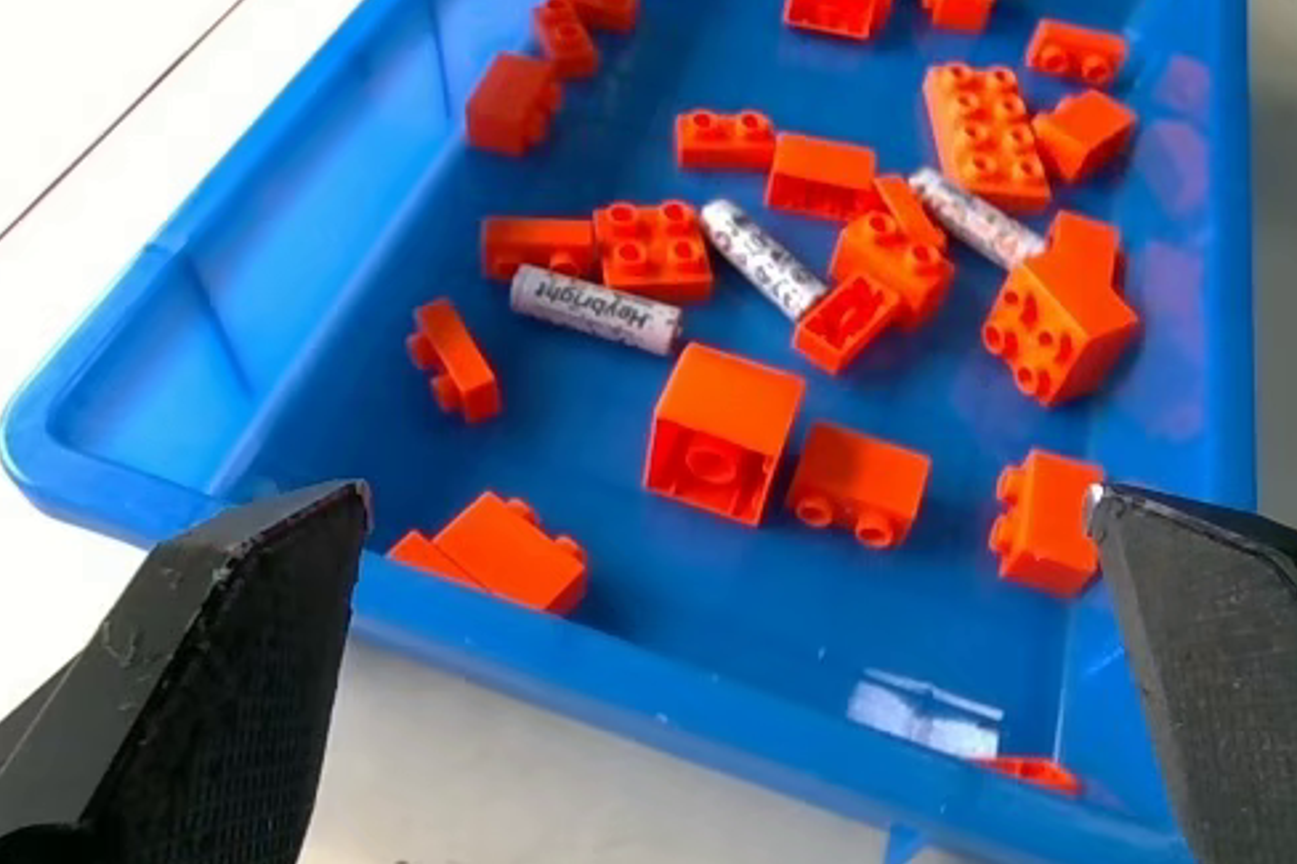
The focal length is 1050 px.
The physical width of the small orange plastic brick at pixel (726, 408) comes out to 28 mm.
